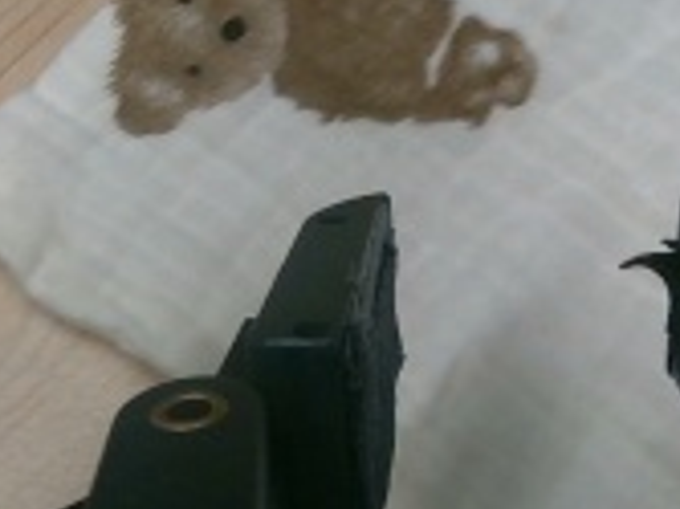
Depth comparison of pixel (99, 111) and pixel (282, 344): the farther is pixel (99, 111).
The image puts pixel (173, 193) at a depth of 15.3cm.
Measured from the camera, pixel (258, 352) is 7.7cm away.
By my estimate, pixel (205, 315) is 14.4cm from the camera.
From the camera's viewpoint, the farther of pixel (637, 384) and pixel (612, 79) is pixel (612, 79).
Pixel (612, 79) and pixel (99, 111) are 9.0cm apart.
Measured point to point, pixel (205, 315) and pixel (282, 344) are 7.0cm apart.
